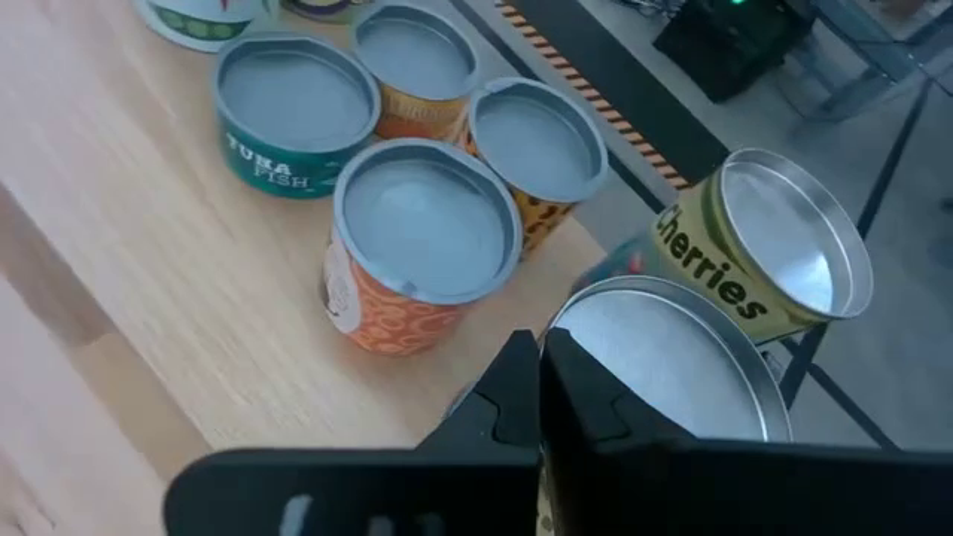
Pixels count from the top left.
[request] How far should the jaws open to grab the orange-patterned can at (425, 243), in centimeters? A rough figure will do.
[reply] I'd estimate 6 cm.
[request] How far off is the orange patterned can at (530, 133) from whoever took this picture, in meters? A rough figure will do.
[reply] 0.20 m.
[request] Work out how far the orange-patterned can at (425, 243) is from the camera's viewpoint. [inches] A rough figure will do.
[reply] Estimated at 6 in.
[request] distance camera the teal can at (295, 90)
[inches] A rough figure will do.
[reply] Depth: 8 in.
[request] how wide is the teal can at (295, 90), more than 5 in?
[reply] No.
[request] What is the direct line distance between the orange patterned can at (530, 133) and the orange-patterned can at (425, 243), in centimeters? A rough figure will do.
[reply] Roughly 7 cm.
